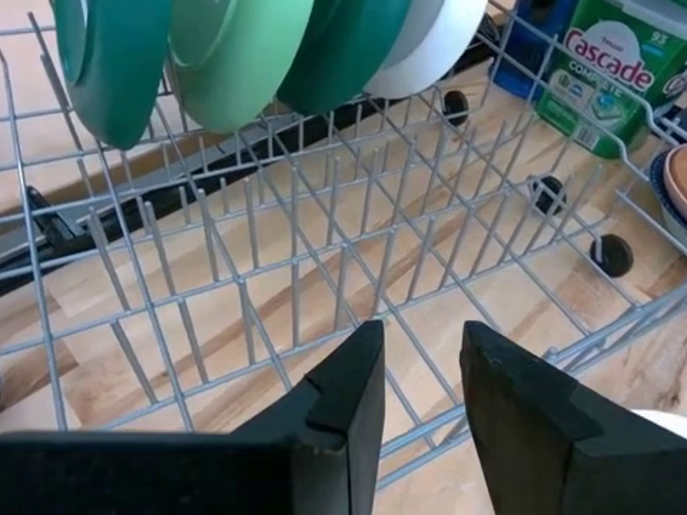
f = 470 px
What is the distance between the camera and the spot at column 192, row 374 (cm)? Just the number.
35.5
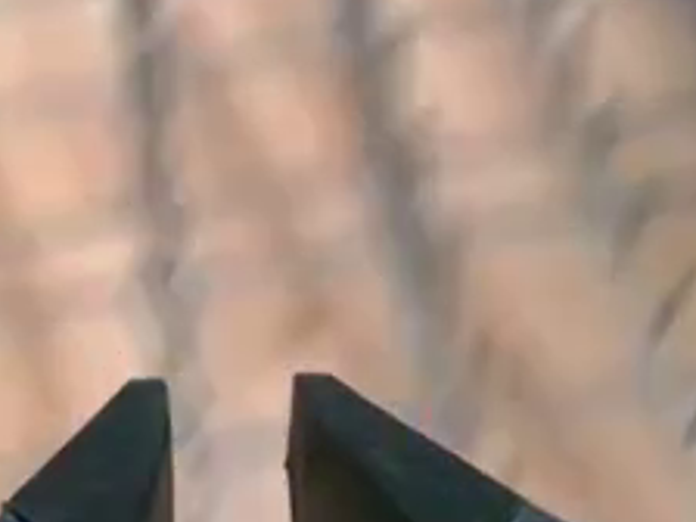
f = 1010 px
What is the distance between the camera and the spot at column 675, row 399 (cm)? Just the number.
36.5
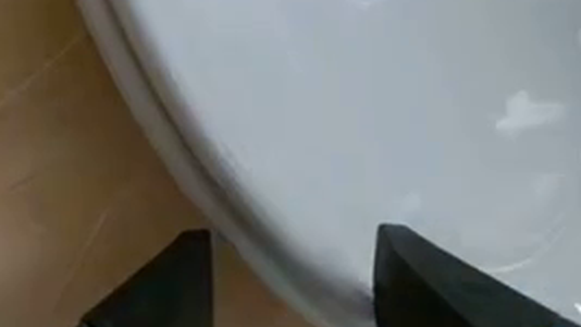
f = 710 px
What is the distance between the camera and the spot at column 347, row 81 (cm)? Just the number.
15.0
